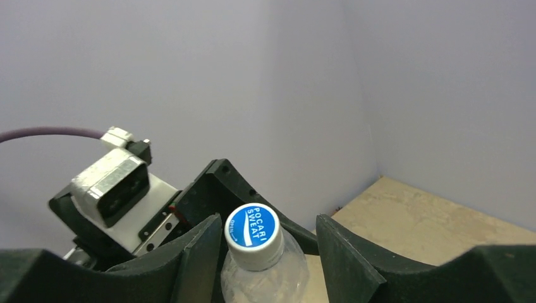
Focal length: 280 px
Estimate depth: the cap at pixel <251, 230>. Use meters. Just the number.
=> 0.140
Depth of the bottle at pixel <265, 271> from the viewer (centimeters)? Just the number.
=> 14.9
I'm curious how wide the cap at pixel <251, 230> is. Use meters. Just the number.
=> 0.028
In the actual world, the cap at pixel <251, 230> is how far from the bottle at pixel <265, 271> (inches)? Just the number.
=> 1.1
